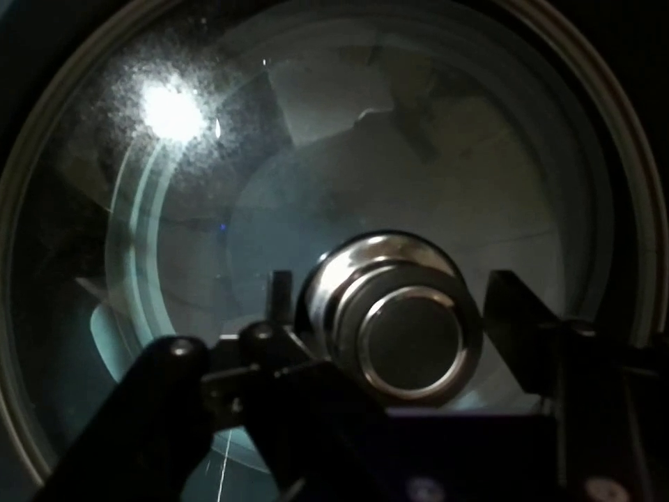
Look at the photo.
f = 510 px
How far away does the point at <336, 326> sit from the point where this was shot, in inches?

5.9

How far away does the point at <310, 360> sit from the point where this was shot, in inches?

4.2

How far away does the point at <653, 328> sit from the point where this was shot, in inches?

8.5

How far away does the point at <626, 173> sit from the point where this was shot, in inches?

8.3

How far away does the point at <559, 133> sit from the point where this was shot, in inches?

8.8

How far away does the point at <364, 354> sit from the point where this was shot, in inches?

5.8

